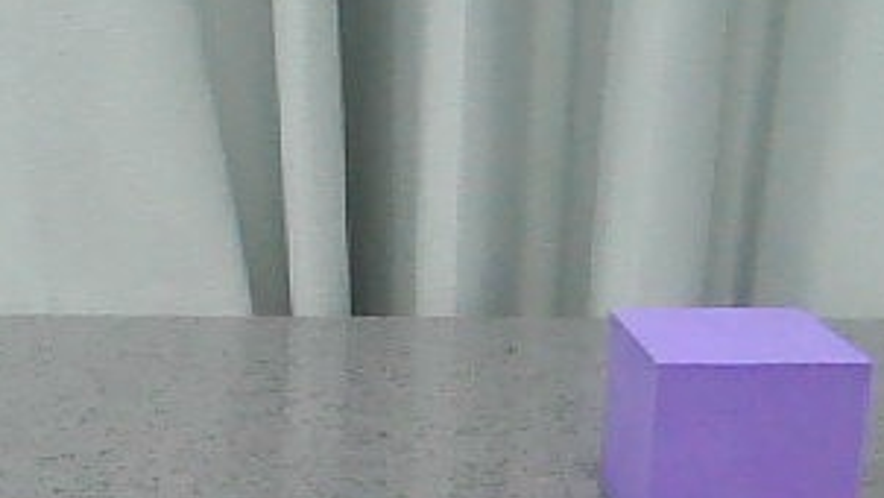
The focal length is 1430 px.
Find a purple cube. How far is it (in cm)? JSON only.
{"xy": [739, 408], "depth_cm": 39.7}
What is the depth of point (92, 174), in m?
0.641
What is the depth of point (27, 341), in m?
0.615
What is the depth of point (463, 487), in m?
0.463
